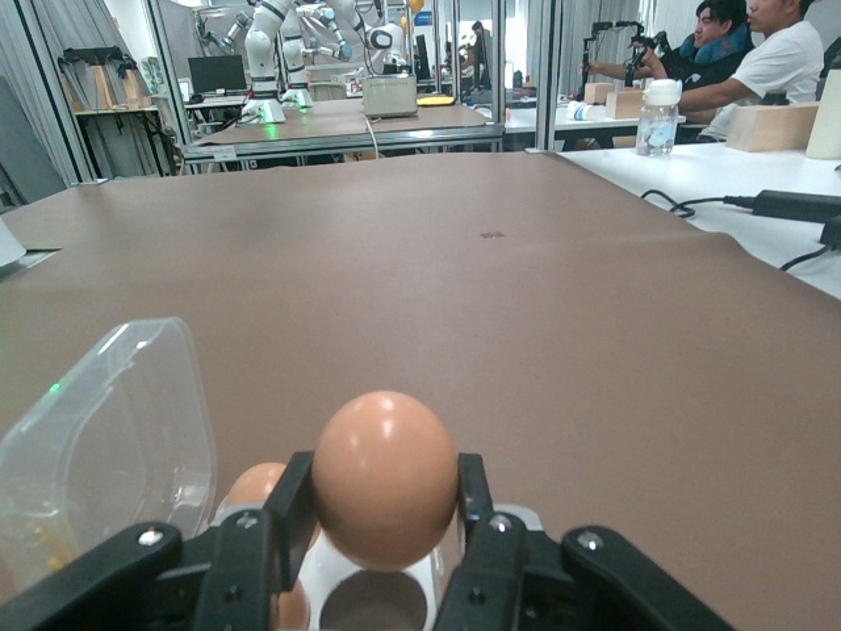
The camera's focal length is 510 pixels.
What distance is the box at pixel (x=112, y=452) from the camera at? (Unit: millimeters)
Looks like 163 millimeters.
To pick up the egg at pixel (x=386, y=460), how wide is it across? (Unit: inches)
The egg at pixel (x=386, y=460): about 1.6 inches.
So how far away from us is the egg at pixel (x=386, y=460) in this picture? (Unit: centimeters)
I'd estimate 13.5 centimeters.
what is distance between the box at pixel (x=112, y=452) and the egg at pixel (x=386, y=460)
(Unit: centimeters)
That's roughly 9.6 centimeters.
